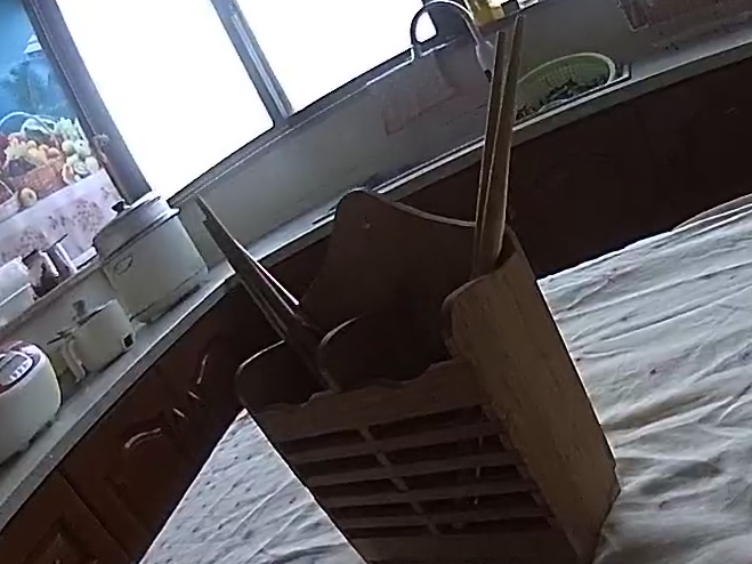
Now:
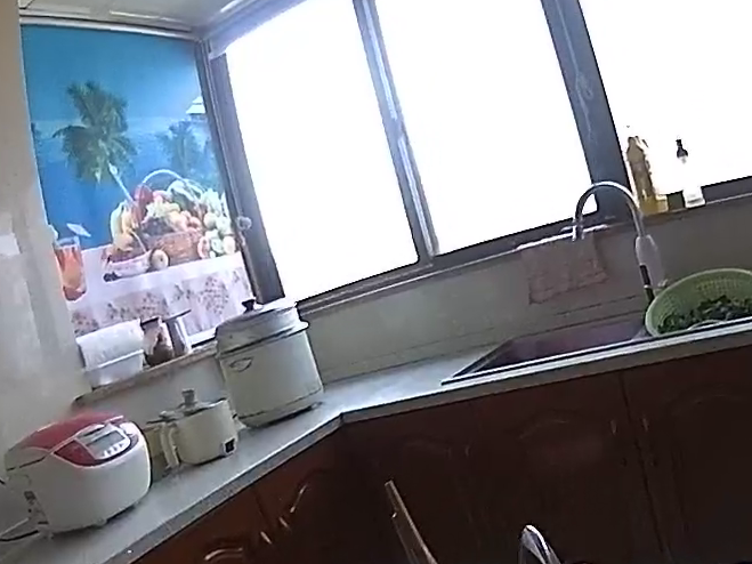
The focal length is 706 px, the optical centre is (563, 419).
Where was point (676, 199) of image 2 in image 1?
[510, 5]
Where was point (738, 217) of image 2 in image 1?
[573, 8]
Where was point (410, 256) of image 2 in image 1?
[265, 123]
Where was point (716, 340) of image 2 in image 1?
[564, 114]
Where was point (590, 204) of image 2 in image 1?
[426, 26]
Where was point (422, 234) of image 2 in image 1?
[273, 99]
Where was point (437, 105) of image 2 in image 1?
out of view
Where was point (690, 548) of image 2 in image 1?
hidden
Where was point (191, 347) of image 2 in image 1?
[76, 268]
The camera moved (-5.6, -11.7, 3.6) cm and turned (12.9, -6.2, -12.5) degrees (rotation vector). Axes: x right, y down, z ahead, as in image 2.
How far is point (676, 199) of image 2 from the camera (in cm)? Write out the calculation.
Match in image 1: (510, 5)
Lens distortion: too large to triangulate
Depth ~ 187.1 cm
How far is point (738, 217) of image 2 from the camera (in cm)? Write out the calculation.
Match in image 1: (573, 8)
Lens distortion: too large to triangulate
Depth ~ 178.1 cm
